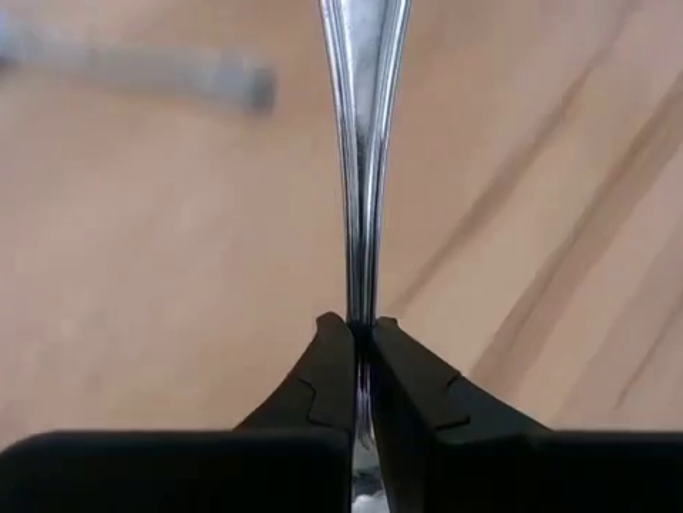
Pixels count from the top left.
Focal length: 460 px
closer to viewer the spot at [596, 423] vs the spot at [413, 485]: spot at [413, 485]
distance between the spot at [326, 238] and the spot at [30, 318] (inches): 5.1
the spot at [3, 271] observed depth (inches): 7.1
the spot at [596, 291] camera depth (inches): 9.8
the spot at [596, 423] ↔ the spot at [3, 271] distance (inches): 11.0
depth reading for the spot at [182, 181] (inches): 8.1
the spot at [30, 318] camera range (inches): 7.0
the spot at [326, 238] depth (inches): 8.5
